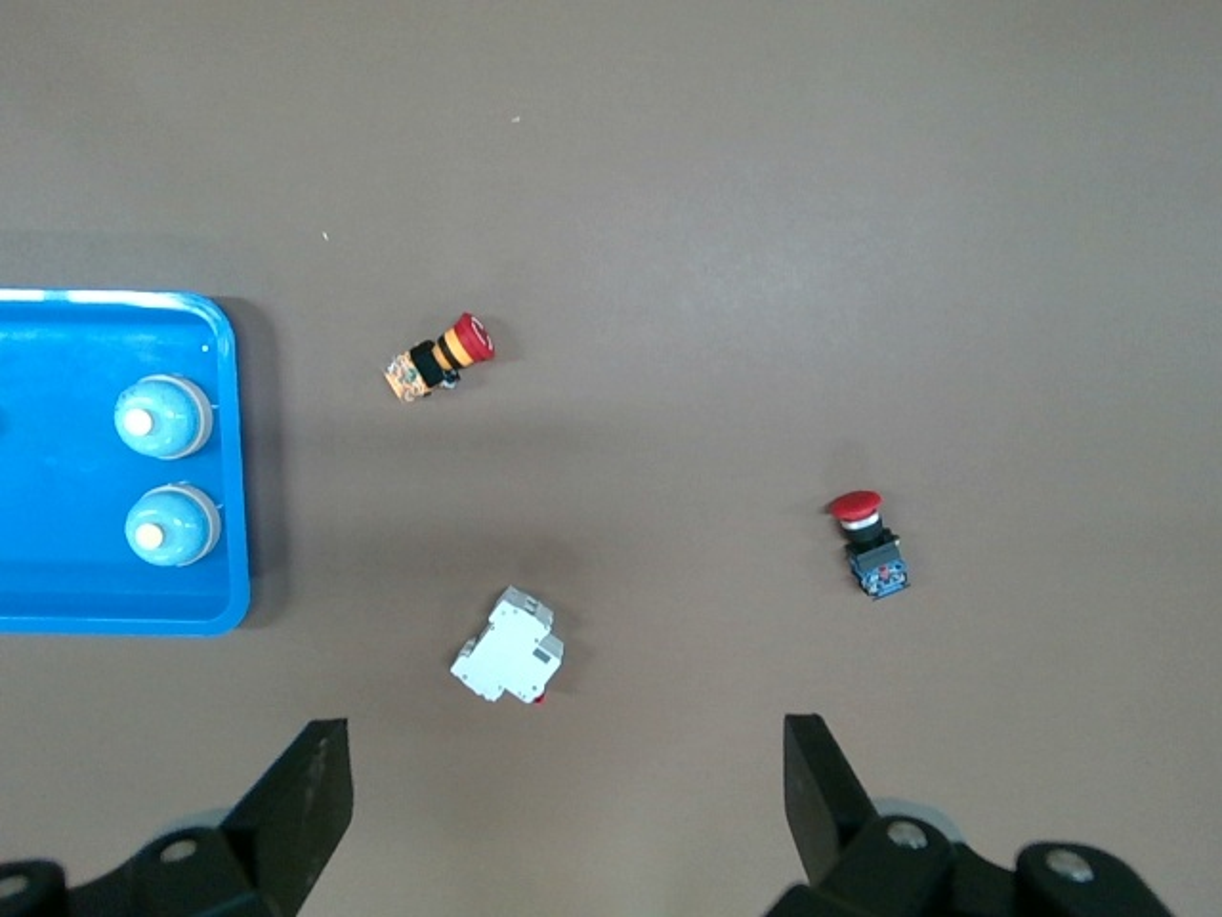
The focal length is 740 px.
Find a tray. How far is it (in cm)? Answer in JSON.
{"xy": [73, 344], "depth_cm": 56.6}
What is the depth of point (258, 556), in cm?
59.4
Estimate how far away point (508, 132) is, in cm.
53.9
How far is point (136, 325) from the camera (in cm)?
56.2
